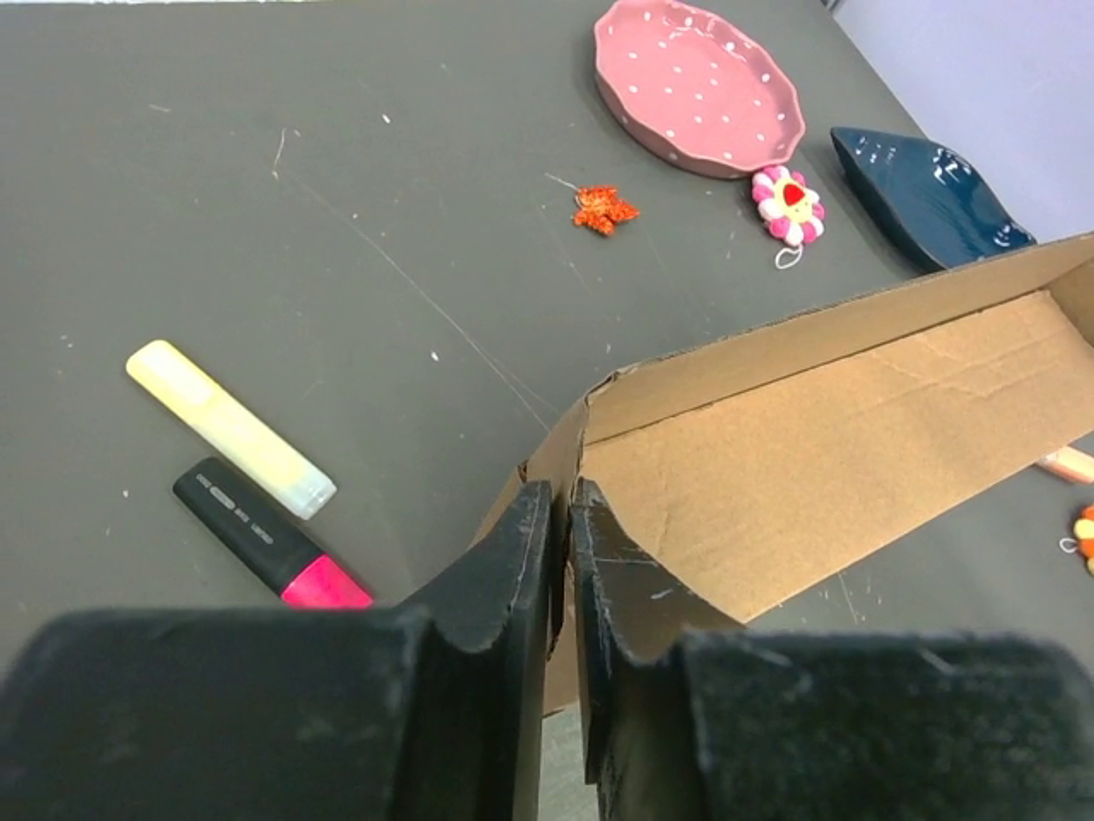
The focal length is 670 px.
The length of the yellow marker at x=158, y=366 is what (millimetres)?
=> 115 millimetres end to end.
